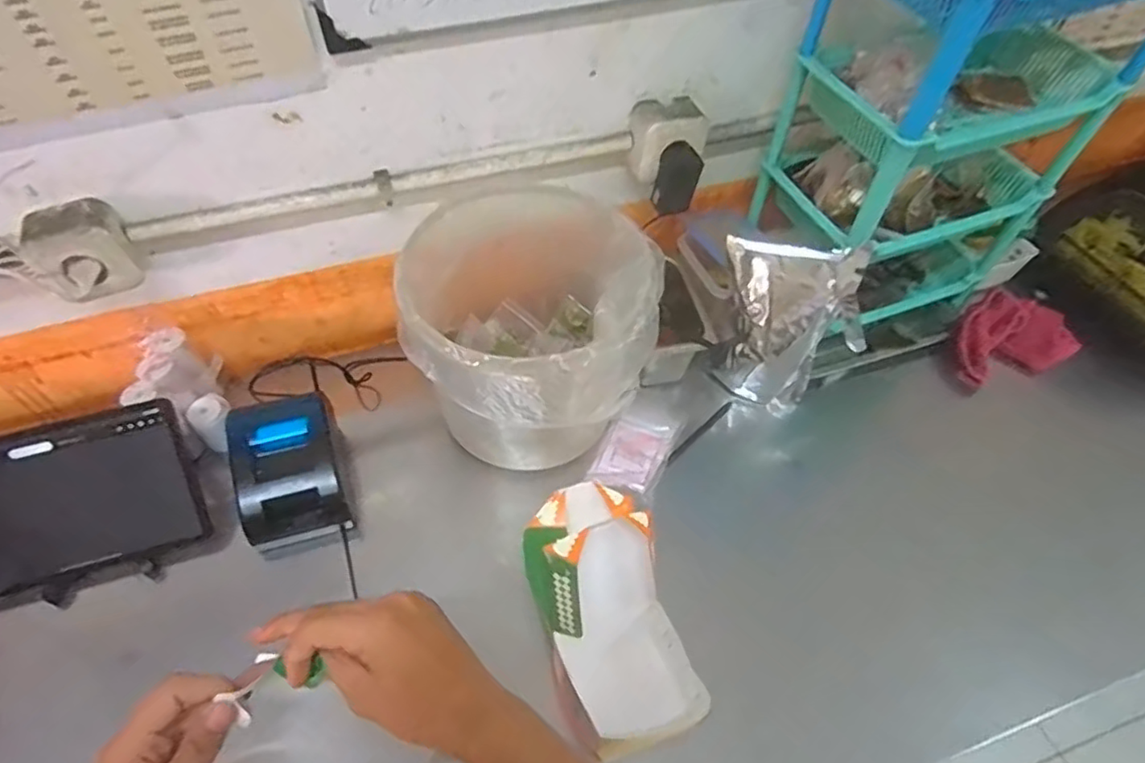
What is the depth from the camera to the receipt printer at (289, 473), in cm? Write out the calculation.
Opposite edges: (273, 400), (301, 543)
Actual span across the view ≈ 17.0 cm
Apparent span = √((301 - 273)² + (543 - 400)²) = 146 px
Focal length ≈ 640 px
Depth = focal length · actual span / apparent span = 640 · 17.0 / 146 = 74.5 cm
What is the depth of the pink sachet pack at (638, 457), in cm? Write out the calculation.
Opposite edges: (650, 418), (618, 489)
Actual span across the view ≈ 9.4 cm
Apparent span = √((650 - 618)² + (489 - 418)²) = 78 px
Depth = focal length · actual span / apparent span = 640 · 9.4 / 78 = 77.1 cm
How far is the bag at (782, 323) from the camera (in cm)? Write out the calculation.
Opposite edges: (789, 244), (789, 410)
Actual span across the view ≈ 21.0 cm
Apparent span = 410 - 244 = 166 px
Depth = focal length · actual span / apparent span = 640 · 21.0 / 166 = 81.0 cm
